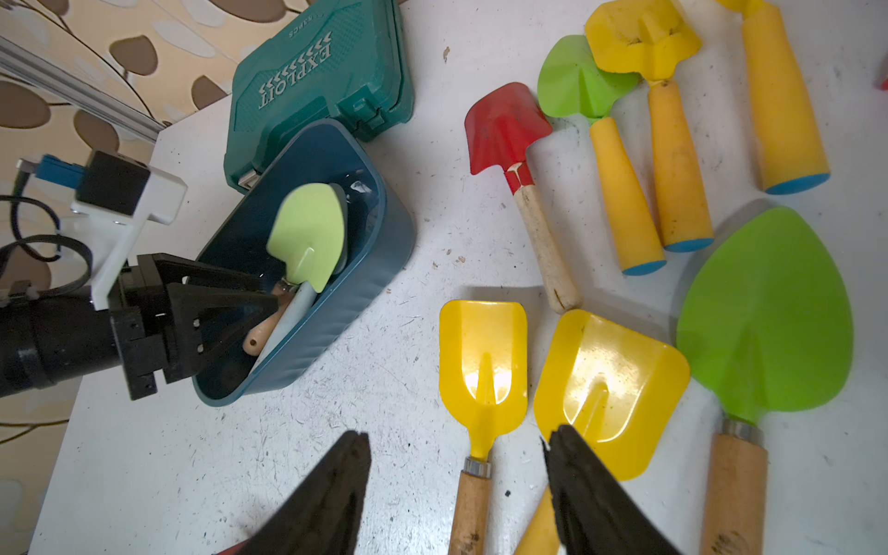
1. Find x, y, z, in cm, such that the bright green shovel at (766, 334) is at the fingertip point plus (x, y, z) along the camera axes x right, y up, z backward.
(17.2, 1.8, -7.5)
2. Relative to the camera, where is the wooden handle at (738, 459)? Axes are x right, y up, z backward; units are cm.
(14.3, -8.7, -15.4)
